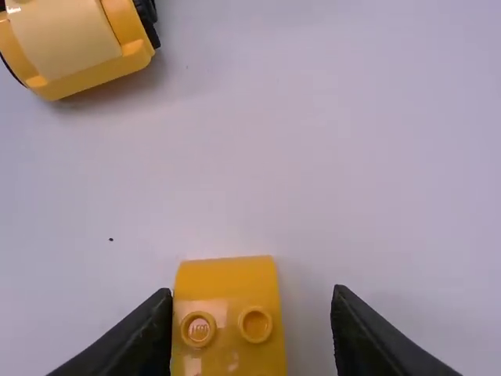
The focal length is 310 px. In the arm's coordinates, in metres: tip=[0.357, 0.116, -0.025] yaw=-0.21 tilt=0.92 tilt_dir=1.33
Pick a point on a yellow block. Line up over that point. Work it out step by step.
Yellow block: at (227, 286)
Spot straight below the gripper: (253, 304)
Error right in the picture: about -0.008 m
Error up in the picture: about 0.003 m
Picture right, in the arm's axes = (cos(yaw), sin(yaw)) = (cos(-0.21), sin(-0.21)) = (0.978, -0.208)
Picture up, in the arm's axes = (-sin(yaw), cos(yaw)) = (0.208, 0.978)
Move = error right * picture right + error up * picture up = -0.008 * (0.978, -0.208) + 0.003 * (0.208, 0.978) = (-0.007, 0.005) m
Goal = tip + move = (0.357, 0.116) + (-0.007, 0.005) = (0.350, 0.121) m
Distance to move = sqrt((-0.007)^2 + 0.005^2) = 0.009 m
Already lined up (within 0.02 m)? 0.009 < 0.02, so yes
